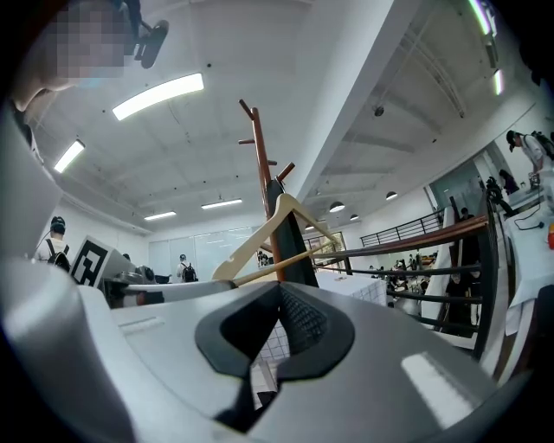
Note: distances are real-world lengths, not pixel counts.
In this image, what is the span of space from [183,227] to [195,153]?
10.551 ft

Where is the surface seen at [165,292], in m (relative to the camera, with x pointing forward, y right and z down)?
(0.078, -0.091, 0.059)

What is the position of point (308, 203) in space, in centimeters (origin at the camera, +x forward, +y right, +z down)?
(550.4, 129.8, -66.0)

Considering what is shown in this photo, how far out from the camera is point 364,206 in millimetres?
6028

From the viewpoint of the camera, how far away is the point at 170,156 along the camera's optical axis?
247.8cm

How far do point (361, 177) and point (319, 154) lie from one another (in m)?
4.145

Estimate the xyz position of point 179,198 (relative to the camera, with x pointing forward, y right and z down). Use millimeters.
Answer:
(3909, -3443, -718)

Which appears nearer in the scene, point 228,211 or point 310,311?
point 310,311

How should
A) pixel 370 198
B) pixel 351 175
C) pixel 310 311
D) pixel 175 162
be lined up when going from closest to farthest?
pixel 310 311
pixel 175 162
pixel 351 175
pixel 370 198

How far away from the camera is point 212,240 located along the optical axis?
4.511 m

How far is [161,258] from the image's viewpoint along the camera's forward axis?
3985 mm

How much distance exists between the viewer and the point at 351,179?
4487mm

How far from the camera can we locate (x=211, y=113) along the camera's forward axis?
6.229 feet

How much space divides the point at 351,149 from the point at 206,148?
3.868 m

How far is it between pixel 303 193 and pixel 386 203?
16.421 ft

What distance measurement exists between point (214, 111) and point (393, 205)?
22.358 feet

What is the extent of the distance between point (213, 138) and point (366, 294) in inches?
137.83

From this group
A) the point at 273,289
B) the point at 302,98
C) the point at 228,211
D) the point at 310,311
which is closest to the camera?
the point at 310,311

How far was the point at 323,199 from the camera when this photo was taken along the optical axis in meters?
5.389

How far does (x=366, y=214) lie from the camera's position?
6074 mm

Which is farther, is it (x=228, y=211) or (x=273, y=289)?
(x=228, y=211)

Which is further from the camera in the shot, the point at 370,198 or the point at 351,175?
the point at 370,198

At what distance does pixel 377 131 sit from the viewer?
2537mm
